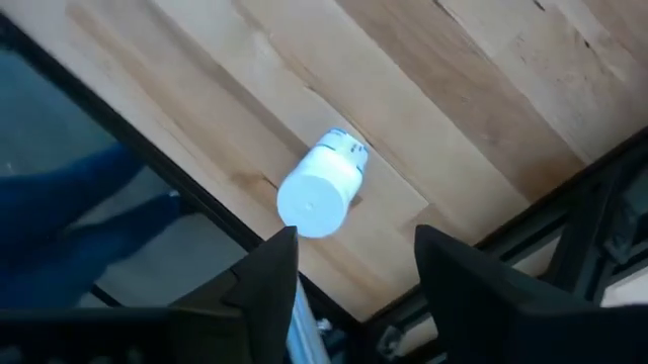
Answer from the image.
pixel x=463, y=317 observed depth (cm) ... 7.6
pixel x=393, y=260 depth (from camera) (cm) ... 28.3
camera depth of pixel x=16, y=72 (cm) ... 26.7
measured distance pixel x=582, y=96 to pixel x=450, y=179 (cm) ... 9.8
